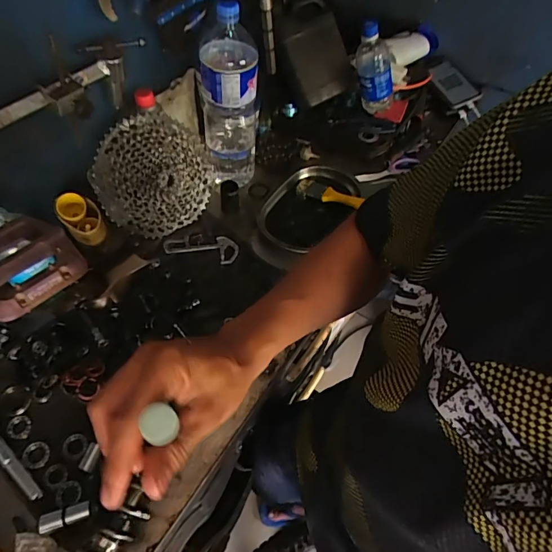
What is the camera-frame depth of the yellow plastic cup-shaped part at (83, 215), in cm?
66.5
